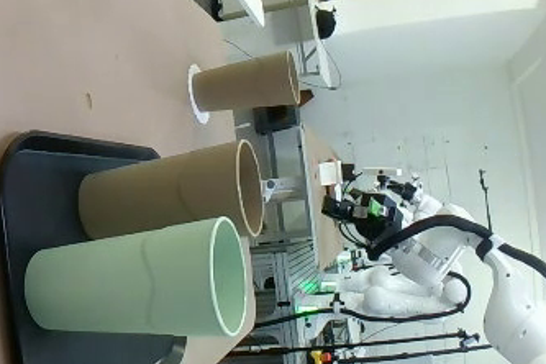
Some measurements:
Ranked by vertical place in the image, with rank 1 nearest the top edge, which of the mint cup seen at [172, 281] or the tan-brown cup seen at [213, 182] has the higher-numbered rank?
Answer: the mint cup
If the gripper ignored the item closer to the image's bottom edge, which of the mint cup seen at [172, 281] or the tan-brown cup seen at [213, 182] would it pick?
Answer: the tan-brown cup
